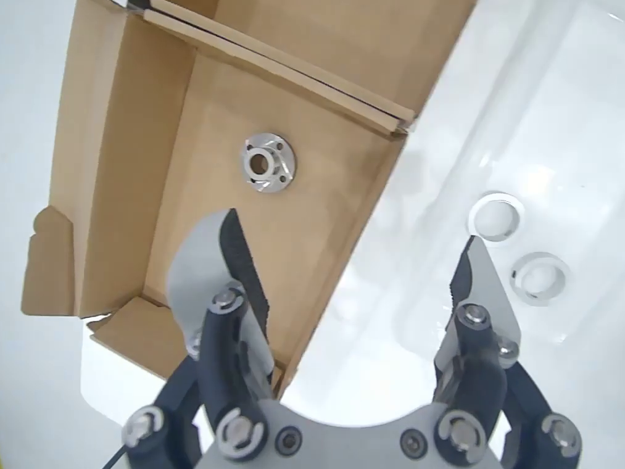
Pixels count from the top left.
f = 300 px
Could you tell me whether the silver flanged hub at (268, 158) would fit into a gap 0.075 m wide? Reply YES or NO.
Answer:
YES
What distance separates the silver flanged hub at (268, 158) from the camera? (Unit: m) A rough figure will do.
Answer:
0.26
